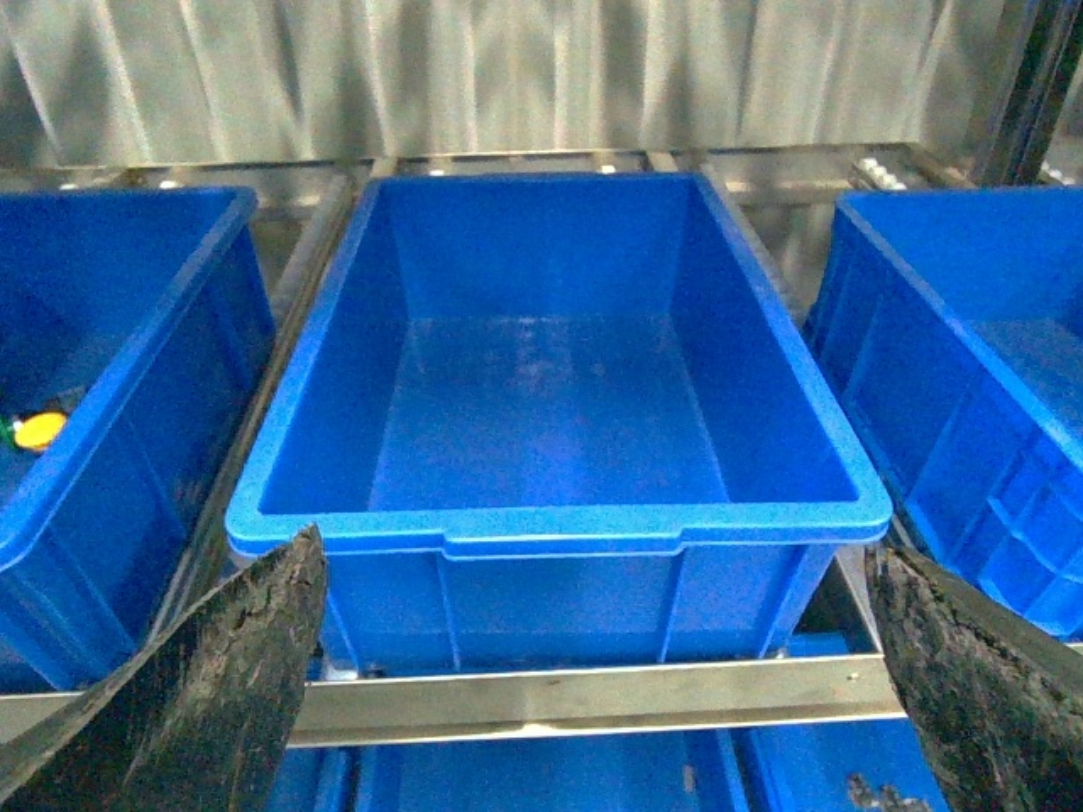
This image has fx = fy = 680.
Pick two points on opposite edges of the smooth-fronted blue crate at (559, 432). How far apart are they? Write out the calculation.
Actual size ≈ 34.9 cm
Edges: (262, 429), (843, 417)
Size in pixels = √((843 - 262)² + (429 - 417)²) = 581 px
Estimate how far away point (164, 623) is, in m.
0.492
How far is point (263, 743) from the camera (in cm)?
8.4
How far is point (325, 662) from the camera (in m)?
0.428
